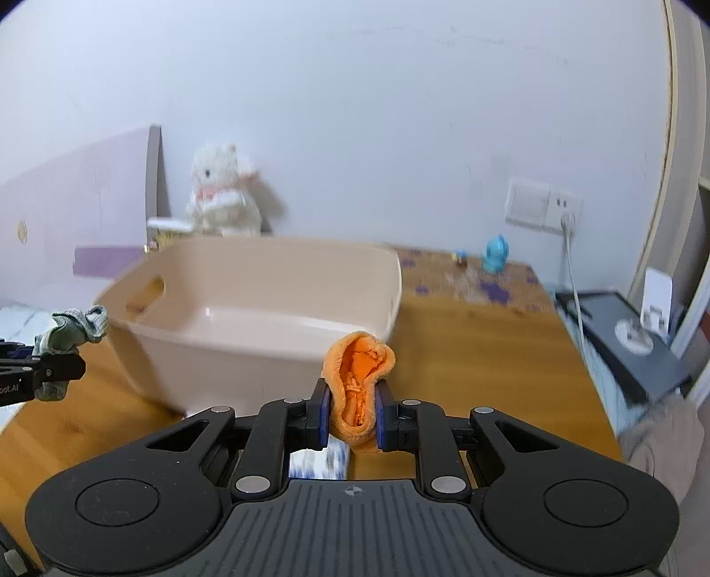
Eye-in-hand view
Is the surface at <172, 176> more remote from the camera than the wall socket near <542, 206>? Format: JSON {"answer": true}
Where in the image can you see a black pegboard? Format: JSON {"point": null}
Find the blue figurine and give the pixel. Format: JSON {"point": [495, 253]}
